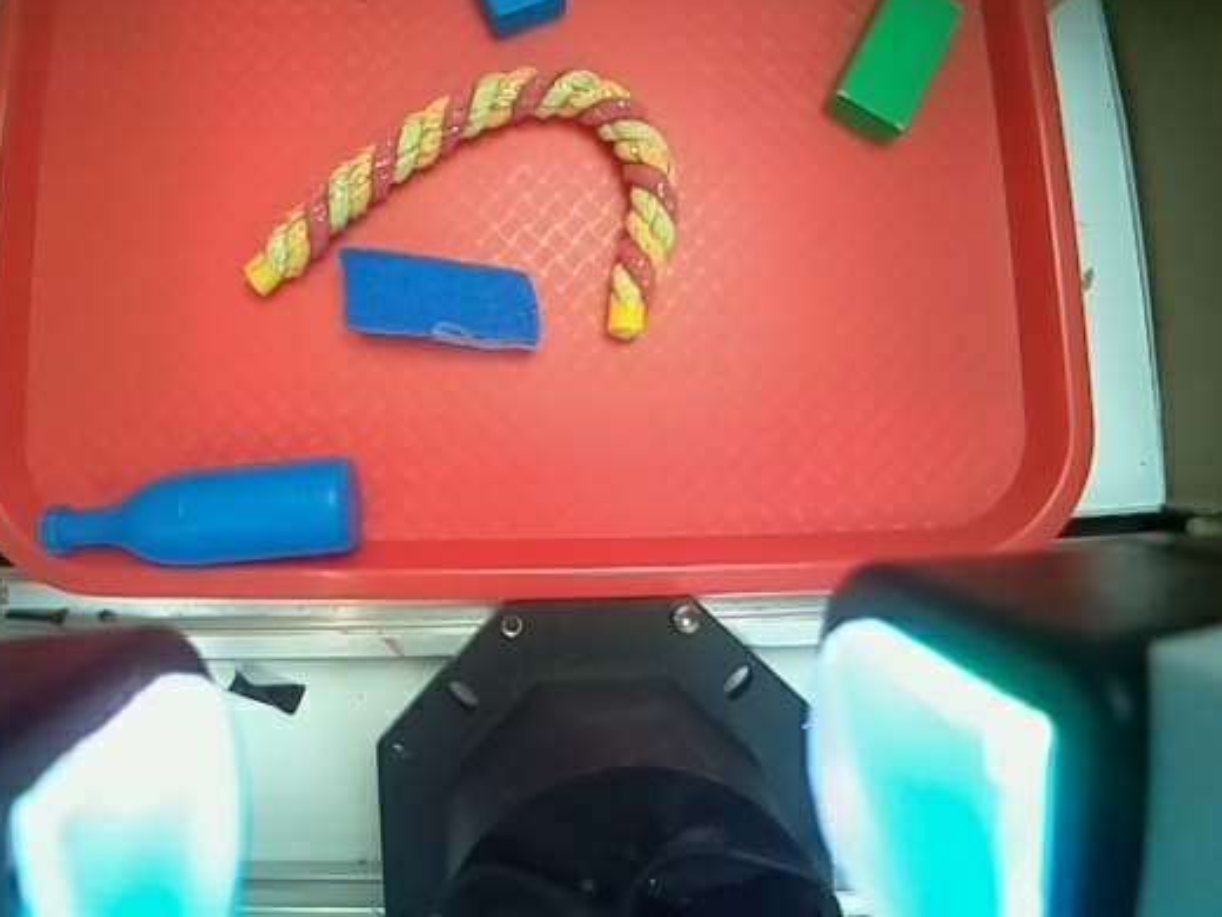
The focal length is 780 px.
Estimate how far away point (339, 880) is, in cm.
27.1
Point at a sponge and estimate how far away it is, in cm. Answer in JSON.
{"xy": [438, 297], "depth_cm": 26.5}
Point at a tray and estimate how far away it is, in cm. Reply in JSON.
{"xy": [950, 471], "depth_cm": 28.2}
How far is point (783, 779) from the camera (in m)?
0.24
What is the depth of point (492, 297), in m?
0.27
